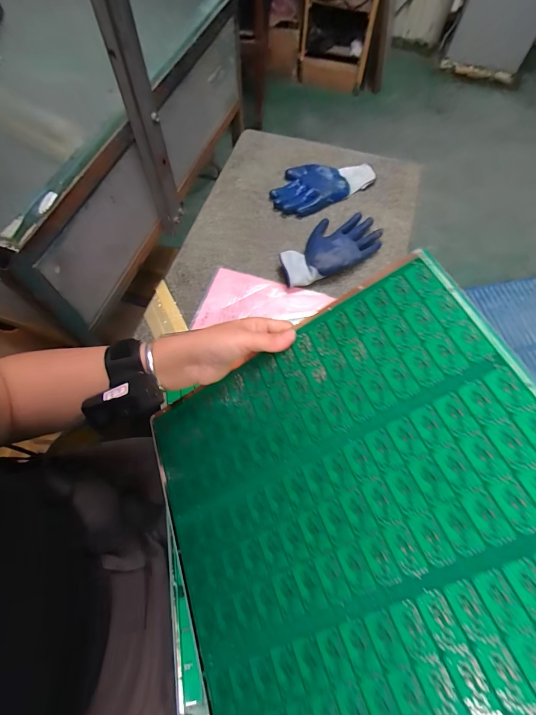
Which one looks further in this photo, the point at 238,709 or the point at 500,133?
the point at 500,133

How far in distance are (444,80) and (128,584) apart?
2300mm

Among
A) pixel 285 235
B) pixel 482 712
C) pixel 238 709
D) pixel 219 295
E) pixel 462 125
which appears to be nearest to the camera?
pixel 482 712

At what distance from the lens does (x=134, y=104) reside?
410mm

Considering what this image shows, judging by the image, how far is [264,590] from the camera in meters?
0.305

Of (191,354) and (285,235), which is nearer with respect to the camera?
(191,354)

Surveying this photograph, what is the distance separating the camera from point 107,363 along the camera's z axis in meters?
0.343

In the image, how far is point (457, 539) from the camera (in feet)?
0.834

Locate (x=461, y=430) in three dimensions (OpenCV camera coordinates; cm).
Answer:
(15.3, 5.8, 27.5)

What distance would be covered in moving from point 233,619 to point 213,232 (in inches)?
23.57

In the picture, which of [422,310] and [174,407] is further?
[174,407]

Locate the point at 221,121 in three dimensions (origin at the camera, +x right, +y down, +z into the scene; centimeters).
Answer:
(-9.0, -45.8, 67.2)

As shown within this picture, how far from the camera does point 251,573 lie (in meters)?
0.313

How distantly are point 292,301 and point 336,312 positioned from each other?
25.4 cm

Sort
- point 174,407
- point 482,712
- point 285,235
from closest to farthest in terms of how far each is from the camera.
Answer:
point 482,712, point 174,407, point 285,235

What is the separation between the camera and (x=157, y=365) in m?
0.355

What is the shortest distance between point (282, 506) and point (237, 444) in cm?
7.7

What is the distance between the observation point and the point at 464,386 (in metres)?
0.283

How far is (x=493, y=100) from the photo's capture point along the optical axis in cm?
169.4

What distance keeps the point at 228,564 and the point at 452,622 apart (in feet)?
0.606

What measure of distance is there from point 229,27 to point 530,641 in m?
0.865

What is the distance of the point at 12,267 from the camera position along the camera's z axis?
1.146ft

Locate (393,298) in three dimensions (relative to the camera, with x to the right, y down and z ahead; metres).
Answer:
(0.121, -0.057, 0.334)
